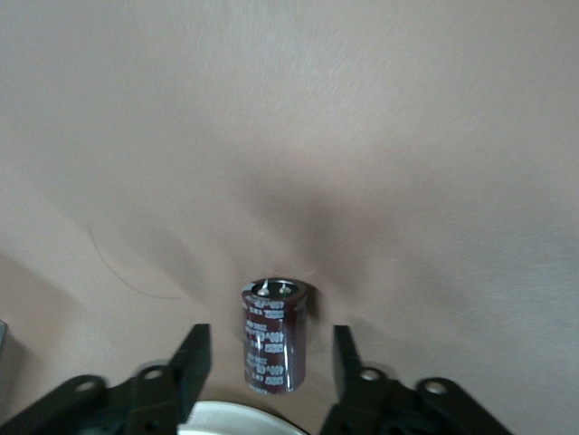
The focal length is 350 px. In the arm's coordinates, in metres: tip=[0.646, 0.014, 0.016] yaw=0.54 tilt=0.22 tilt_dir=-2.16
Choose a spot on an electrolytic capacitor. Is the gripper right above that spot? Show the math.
Electrolytic capacitor: pixel (273, 336)
Where the gripper would land: (270, 354)
Offset right in the picture ≈ 0.005 m
Offset up in the picture ≈ 0.014 m
Picture right, in the arm's axes = (cos(yaw), sin(yaw)) = (cos(0.54), sin(0.54)) = (0.858, 0.514)
Picture up, in the arm's axes = (-sin(yaw), cos(yaw)) = (-0.514, 0.858)
Move = offset right × picture right + offset up × picture up = 0.005 × (0.858, 0.514) + 0.014 × (-0.514, 0.858) = (-0.003, 0.015) m
New position = tip + move = (0.646, 0.014) + (-0.003, 0.015) = (0.643, 0.029) m
Distance to move = √((-0.003)² + 0.015²) = 0.015 m
Lined up (within 0.02 m)? 0.015 < 0.02, so yes
